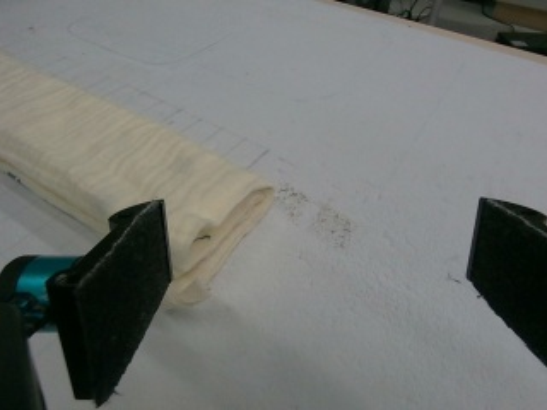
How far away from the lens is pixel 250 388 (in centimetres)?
14.3

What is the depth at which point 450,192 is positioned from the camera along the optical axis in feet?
0.725

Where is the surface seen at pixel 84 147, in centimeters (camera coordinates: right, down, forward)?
(-10.3, -3.1, 20.3)

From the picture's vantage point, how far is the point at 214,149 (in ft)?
0.796

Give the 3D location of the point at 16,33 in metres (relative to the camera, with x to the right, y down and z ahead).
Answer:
(-0.244, -0.163, 0.354)

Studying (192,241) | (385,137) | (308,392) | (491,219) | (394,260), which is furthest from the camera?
(385,137)

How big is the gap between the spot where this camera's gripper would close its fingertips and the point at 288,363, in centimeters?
6.9

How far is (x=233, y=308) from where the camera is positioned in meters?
0.166

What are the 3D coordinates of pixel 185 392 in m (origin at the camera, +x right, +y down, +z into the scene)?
(-0.034, 0.072, 0.142)

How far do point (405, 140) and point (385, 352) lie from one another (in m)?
0.152

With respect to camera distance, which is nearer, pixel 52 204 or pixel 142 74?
pixel 52 204

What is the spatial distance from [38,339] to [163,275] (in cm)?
9.3

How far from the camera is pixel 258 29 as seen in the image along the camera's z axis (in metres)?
0.374

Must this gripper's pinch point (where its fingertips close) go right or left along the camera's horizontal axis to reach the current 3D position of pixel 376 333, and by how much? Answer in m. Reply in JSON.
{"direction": "right", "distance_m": 0.034}

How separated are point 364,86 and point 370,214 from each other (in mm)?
143

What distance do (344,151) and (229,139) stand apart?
3.02 inches

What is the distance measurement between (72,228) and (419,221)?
18.6 cm

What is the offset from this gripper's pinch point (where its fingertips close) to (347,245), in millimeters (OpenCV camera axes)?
(28, 14, 80)

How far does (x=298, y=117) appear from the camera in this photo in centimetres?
27.1

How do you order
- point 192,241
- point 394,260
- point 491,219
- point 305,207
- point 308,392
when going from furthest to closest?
point 305,207 → point 394,260 → point 192,241 → point 308,392 → point 491,219

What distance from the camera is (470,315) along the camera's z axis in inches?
6.56

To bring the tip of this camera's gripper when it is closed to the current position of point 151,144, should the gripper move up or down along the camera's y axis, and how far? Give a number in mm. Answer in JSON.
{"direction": "up", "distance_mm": 40}

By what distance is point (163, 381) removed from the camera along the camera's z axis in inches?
5.68

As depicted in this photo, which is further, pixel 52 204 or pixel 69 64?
pixel 69 64

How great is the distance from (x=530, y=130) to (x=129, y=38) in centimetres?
35.3

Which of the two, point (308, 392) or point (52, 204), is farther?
point (52, 204)

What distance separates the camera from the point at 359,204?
8.36 inches
